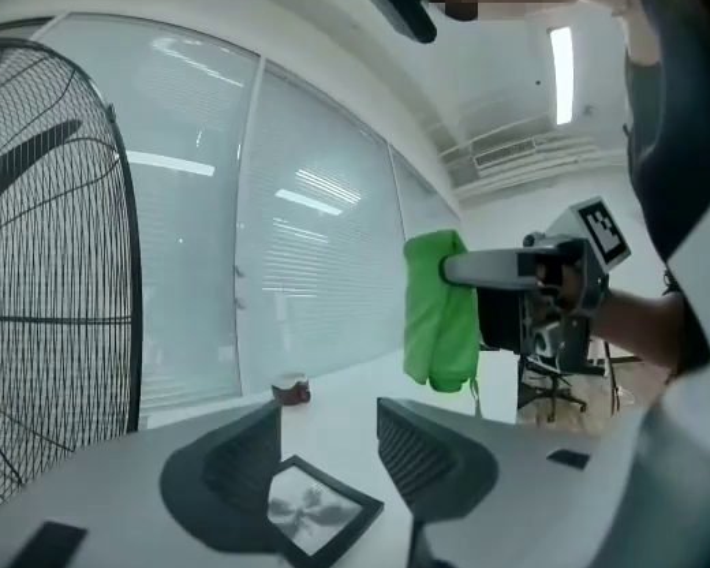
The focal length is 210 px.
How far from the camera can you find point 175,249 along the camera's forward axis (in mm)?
426

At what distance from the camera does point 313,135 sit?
88.4 cm

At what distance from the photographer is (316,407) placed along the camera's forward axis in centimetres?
44.3

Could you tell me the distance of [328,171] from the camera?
91.6 centimetres

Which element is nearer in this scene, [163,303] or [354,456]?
[354,456]

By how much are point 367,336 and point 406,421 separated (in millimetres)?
877

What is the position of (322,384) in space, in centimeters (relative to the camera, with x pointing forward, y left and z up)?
(61.3, 9.9, -32.6)

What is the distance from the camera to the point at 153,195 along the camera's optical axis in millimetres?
384

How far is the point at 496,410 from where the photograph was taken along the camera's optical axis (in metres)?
0.34

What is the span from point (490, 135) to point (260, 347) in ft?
11.58

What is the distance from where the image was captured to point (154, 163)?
0.38 m

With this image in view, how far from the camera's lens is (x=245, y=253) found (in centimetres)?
56.9

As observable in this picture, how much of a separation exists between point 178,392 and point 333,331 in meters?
0.56

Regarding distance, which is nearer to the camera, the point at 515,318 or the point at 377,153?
the point at 515,318

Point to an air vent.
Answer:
(505,157)

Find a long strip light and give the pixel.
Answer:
(559, 66)

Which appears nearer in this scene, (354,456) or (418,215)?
(354,456)

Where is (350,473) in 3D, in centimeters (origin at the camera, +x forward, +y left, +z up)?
(21.8, -0.1, -25.9)

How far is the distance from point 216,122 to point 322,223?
56.7 centimetres
